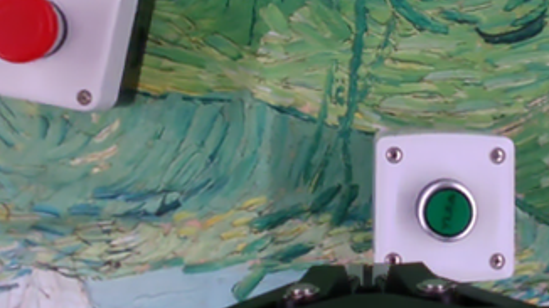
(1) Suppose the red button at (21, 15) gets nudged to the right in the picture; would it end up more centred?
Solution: Yes.
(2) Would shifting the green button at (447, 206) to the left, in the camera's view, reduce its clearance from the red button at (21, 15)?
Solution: Yes.
